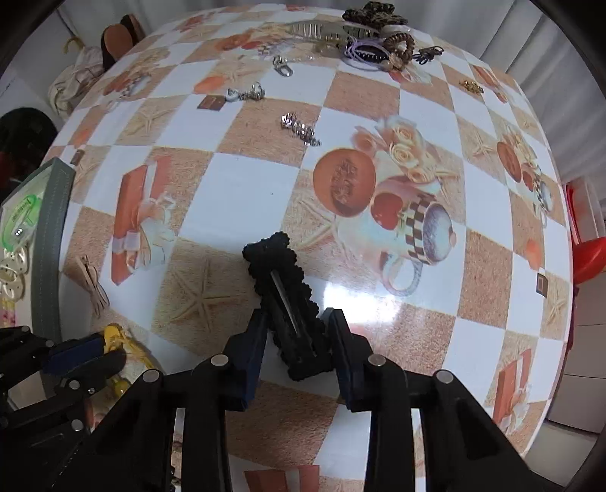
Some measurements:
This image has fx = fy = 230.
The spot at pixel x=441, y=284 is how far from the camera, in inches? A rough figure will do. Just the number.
5
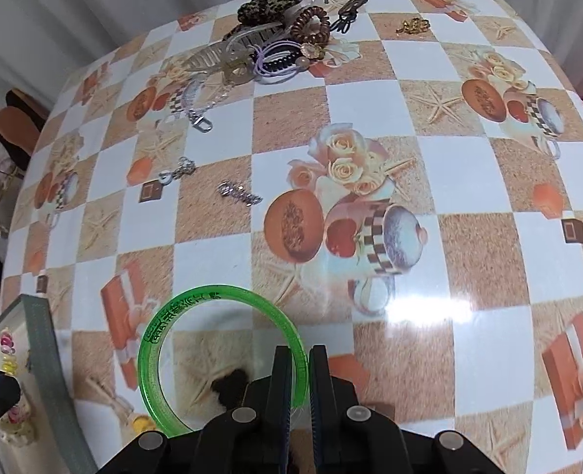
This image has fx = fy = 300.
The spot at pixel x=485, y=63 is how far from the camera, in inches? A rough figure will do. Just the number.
9
